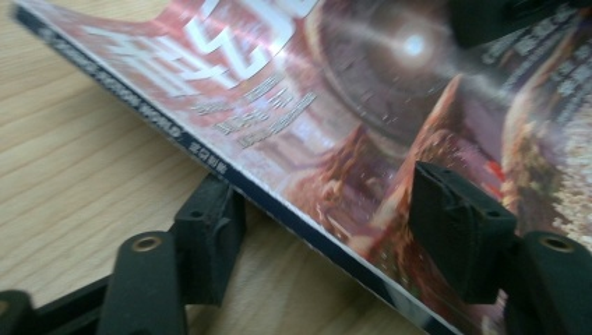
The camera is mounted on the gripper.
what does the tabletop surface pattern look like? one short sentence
It has a light wood grain with streaky lines.

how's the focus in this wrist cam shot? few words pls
soft, blurry in places

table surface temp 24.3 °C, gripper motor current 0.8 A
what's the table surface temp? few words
24.3 °C

7 cm — is the cover at pixel (335, 105) closer than that to the camera? Yes or no?
no

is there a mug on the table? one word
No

